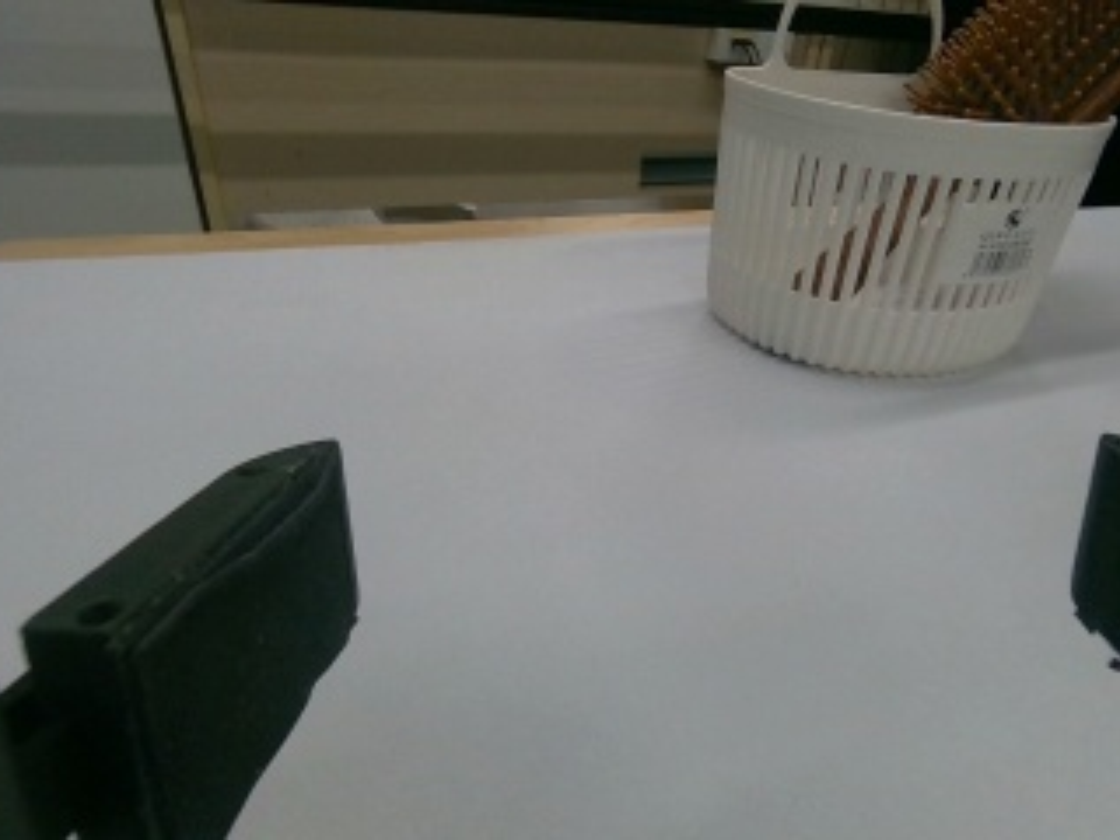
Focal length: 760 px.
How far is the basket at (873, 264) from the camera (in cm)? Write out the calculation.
Physical size ≈ 14.1 cm
Edge pixels: (719, 154), (1048, 274)
Size in pixels = √((1048 - 719)² + (274 - 154)²) = 350 px
Distance = focal length × physical size / size in pixels = 760 × 14.1 / 350 = 30.6 cm
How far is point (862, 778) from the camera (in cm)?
15.4
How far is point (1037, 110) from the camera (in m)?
0.304
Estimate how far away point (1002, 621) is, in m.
0.196
